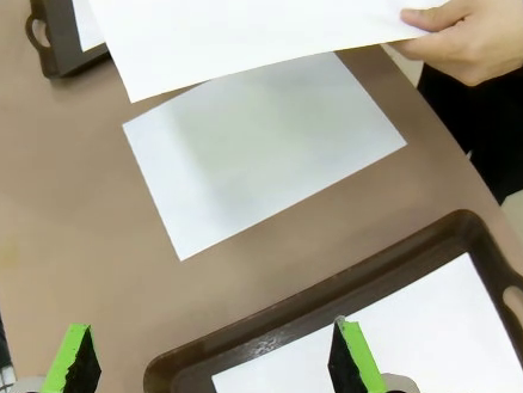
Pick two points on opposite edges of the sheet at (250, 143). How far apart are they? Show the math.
Physical size ≈ 29.4 cm
Endpoints: (151, 192), (362, 88)
Apparent size = √((362 - 151)² + (192 - 88)²) = 235 px
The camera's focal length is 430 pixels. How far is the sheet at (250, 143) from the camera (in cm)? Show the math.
Depth = focal length × physical size / apparent size = 430 × 29.4 / 235 = 53.8 cm
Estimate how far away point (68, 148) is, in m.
0.563
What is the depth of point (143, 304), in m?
0.461
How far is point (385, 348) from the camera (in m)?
0.387
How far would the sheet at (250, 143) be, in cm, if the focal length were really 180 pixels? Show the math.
Depth = focal length × physical size / apparent size = 180 × 29.4 / 235 = 22.5 cm
